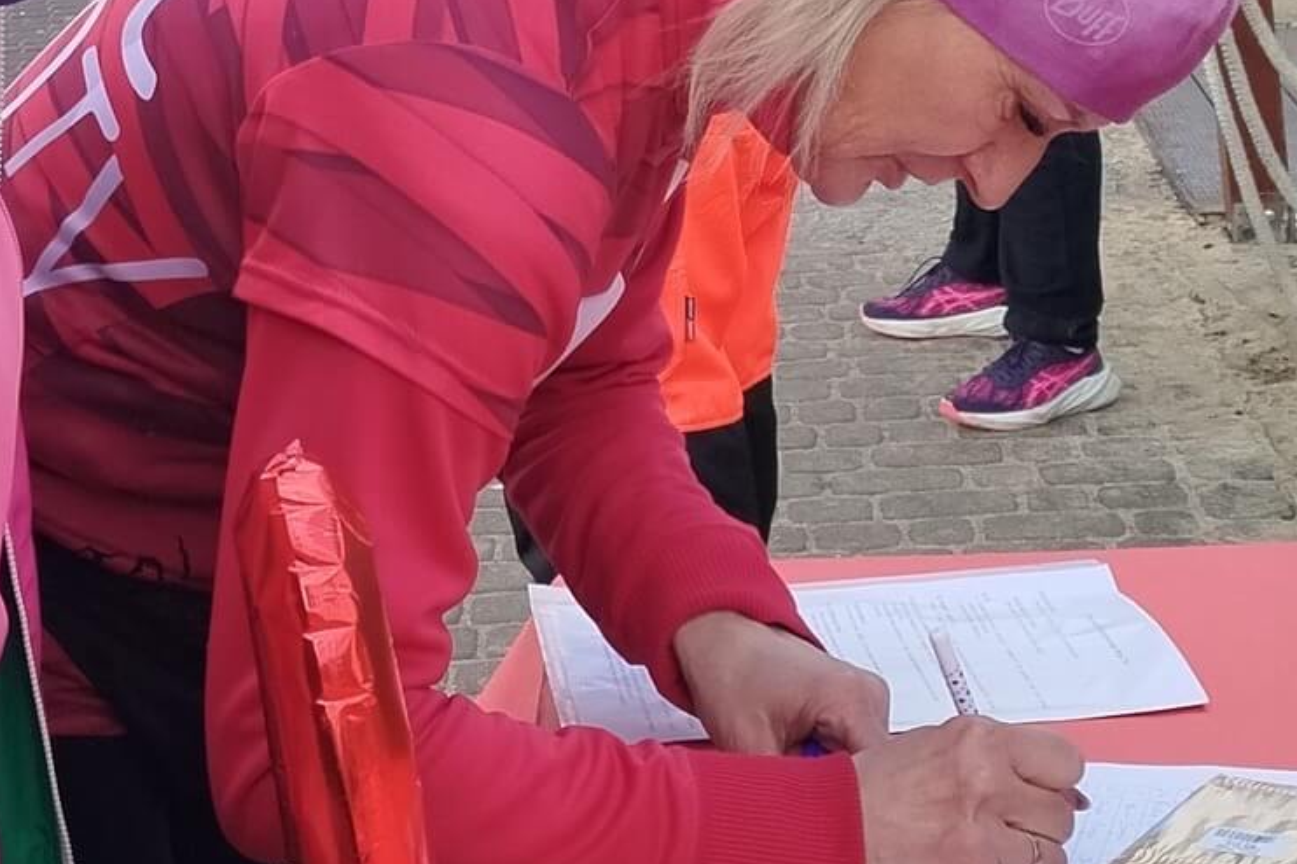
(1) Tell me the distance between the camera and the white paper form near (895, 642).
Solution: 187 centimeters.
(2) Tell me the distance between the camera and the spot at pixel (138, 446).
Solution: 174 centimeters.
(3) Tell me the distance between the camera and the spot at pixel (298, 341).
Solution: 157 centimeters.
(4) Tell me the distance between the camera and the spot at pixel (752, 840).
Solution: 157 centimeters.
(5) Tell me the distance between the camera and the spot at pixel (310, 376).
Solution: 156 centimeters.
